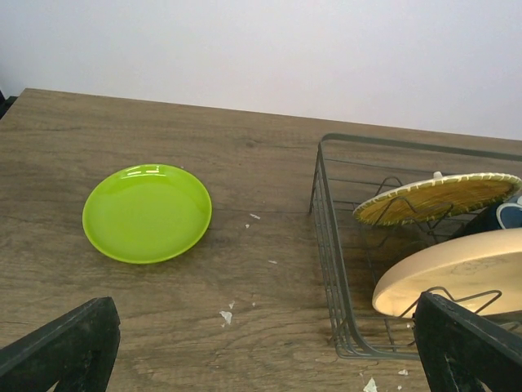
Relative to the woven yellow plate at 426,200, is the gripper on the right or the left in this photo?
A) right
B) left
B
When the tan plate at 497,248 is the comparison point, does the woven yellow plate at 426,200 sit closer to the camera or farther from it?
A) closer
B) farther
B
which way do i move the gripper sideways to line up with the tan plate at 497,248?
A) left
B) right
B
